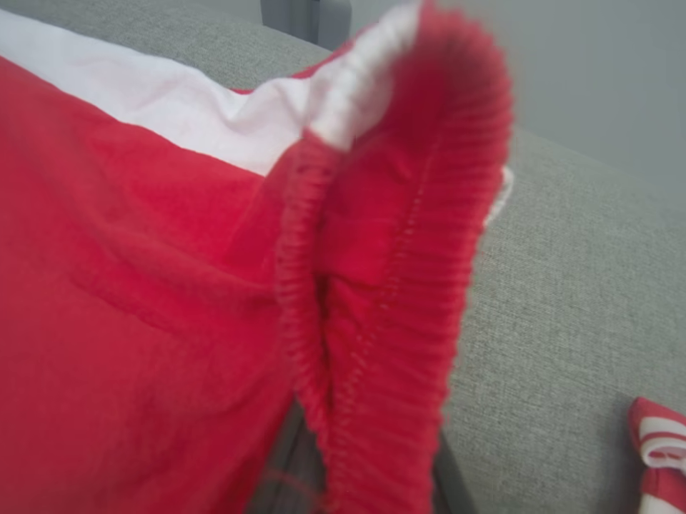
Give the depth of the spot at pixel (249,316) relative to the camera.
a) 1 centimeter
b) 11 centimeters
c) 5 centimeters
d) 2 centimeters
b
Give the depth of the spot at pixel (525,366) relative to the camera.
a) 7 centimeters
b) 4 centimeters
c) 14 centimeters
c
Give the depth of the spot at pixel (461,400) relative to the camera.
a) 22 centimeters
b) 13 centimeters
b
